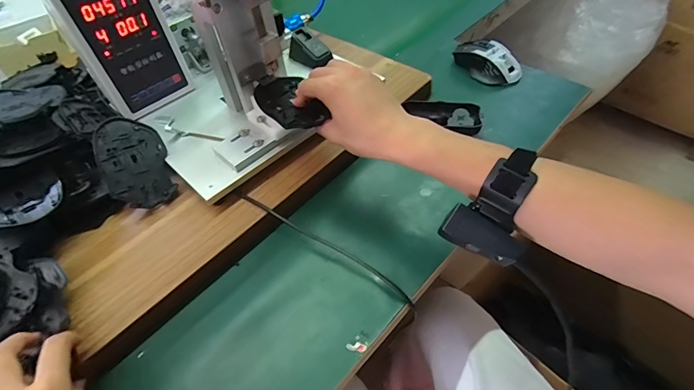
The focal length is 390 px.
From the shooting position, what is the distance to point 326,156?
0.497 m

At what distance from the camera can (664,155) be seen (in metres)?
1.609

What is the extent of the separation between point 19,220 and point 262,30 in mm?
319

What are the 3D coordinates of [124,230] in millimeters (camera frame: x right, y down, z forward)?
(-258, 41, 450)

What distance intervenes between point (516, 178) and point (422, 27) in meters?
1.411

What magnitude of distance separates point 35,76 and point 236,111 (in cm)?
35.1

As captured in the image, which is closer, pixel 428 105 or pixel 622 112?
pixel 428 105

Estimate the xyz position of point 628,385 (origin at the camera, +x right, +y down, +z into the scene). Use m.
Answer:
(0.648, 0.439, 0.894)

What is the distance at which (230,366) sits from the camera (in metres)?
0.381

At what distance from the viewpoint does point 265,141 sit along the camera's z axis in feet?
1.549

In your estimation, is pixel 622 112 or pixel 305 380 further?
pixel 622 112

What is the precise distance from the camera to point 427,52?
1689mm

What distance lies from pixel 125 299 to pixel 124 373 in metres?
0.069

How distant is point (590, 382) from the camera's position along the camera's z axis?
2.947 ft

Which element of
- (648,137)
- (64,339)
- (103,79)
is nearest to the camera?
(64,339)

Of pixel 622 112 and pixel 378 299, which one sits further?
pixel 622 112

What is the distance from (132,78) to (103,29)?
6.7cm

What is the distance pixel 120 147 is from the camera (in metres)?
0.467

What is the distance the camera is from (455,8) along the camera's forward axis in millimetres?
1409

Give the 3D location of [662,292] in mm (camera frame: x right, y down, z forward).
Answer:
(248, 76, 305)

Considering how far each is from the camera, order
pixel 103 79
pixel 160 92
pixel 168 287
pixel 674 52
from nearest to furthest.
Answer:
pixel 168 287 → pixel 103 79 → pixel 160 92 → pixel 674 52

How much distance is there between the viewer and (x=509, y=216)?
0.343 metres

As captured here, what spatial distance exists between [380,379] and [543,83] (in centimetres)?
80.2
